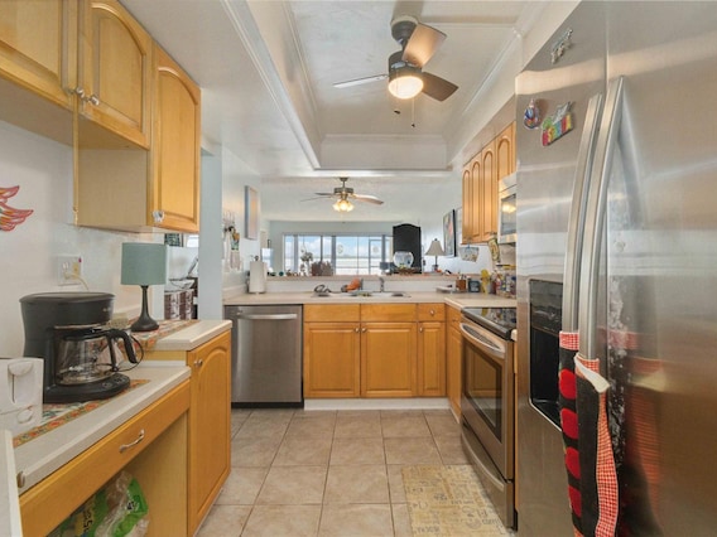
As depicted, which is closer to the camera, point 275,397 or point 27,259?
point 27,259

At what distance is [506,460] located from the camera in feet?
5.42

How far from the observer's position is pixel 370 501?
74.9 inches

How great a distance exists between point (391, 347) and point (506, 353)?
155cm

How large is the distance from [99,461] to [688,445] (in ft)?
4.02

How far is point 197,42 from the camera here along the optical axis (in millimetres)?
1601

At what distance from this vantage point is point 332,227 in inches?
406

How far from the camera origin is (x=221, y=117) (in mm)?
2395

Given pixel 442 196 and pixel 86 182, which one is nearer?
pixel 86 182

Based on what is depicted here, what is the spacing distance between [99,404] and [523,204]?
137cm

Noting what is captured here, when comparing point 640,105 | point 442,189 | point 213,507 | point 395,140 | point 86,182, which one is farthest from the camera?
point 442,189

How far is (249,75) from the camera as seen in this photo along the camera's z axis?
1.86m

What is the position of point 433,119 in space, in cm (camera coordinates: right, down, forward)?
(67, -132, 321)

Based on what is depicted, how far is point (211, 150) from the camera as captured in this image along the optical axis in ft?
9.52

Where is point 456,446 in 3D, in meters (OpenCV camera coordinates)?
(0.66, 1.21, 2.46)

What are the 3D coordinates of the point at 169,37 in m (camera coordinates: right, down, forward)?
(-0.81, -1.00, 1.57)

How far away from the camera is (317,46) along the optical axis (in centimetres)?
217

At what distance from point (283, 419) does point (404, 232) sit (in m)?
4.87

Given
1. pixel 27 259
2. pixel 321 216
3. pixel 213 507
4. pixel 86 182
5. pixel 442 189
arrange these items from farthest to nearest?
pixel 321 216 → pixel 442 189 → pixel 213 507 → pixel 86 182 → pixel 27 259

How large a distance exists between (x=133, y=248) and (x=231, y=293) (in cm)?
161

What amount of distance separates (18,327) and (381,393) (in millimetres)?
2444

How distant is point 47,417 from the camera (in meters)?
0.97

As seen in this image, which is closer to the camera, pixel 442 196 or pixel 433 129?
pixel 433 129
